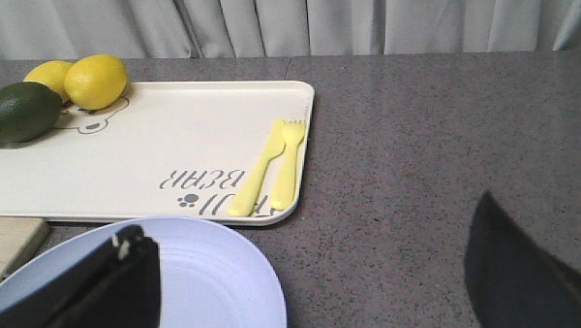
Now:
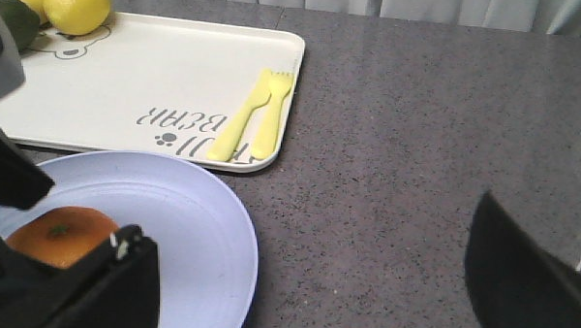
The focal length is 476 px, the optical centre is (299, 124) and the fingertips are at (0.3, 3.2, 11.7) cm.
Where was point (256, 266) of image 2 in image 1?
[285, 319]
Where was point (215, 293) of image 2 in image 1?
out of view
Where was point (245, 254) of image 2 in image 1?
[273, 308]
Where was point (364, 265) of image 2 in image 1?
[394, 307]
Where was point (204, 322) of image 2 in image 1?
out of view
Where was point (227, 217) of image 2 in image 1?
[251, 272]
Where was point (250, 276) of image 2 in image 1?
out of view
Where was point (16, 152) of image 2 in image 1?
[48, 230]
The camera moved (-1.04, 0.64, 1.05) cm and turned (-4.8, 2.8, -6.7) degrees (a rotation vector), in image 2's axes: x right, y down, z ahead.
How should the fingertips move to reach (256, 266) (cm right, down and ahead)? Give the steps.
Same point in image 1: (285, 319)
Lens distortion: small, but the shift is too small to rely on once the turn is undone
Depth: about 30.7 cm
Right of the camera = (x - centre x) * depth / focal length = (256 - 299) * 30.7 / 476 = -2.8 cm
Down from the camera = (y - centre y) * depth / focal length = (266 - 124) * 30.7 / 476 = 9.2 cm
From the fingertips = (right, down, depth) - fingertips = (-2.8, 9.2, 30.7) - (0.3, 3.2, 11.7) = (-3.1, 6.0, 19.0) cm
If I closed now, would that point be between the fingertips? no
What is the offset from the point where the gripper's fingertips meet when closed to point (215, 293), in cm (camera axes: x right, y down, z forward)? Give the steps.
Same point in image 1: out of view, so can't triangulate
Depth: about 31.8 cm
Right of the camera = (x - centre x) * depth / focal length = (215 - 299) * 31.8 / 476 = -5.6 cm
Down from the camera = (y - centre y) * depth / focal length = (293 - 124) * 31.8 / 476 = 11.3 cm
From the fingertips = (right, down, depth) - fingertips = (-5.6, 11.3, 31.8) - (0.3, 3.2, 11.7) = (-5.9, 8.1, 20.1) cm
If I closed now, would that point be between the fingertips? no
